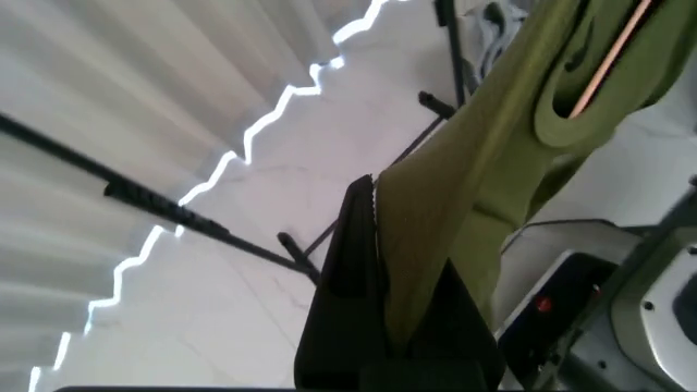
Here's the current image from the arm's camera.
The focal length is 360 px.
The z-distance from the camera to point x=247, y=306 is 121.6 centimetres.
Relative to the camera, point x=572, y=270 sits at a depth of 70.3 centimetres.
Looking through the camera, point x=515, y=259 is about 75.4 centimetres away.
The range from the camera to point x=657, y=322 is 28.1 centimetres.
From the viewpoint of this photo, point x=197, y=246 is 138.6 centimetres away.
Point x=572, y=270 and point x=247, y=306 sit about 97.1 centimetres from each other.
Measured point to point, point x=197, y=246 and point x=51, y=40 are 79.2 centimetres apart.
Measured from the camera, the closer of point x=82, y=347 and point x=51, y=40 is point x=51, y=40.
